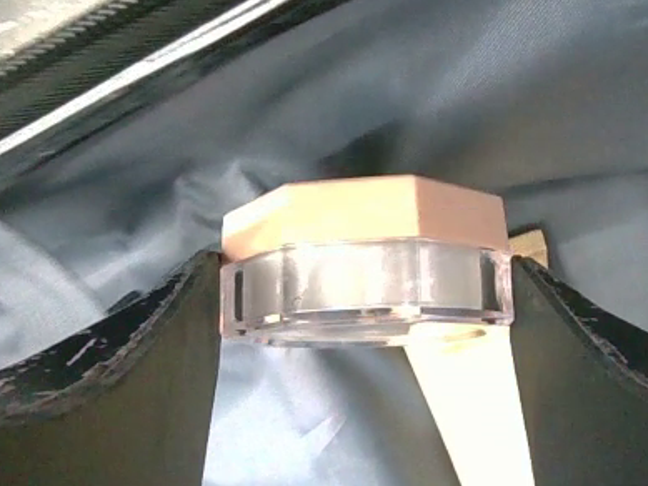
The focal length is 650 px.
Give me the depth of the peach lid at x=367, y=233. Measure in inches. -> The depth is 4.9 in.
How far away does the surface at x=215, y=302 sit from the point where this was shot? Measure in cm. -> Roughly 13.0 cm from the viewpoint.
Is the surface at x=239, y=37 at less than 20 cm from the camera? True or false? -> true
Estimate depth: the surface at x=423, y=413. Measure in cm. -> About 20.6 cm from the camera.
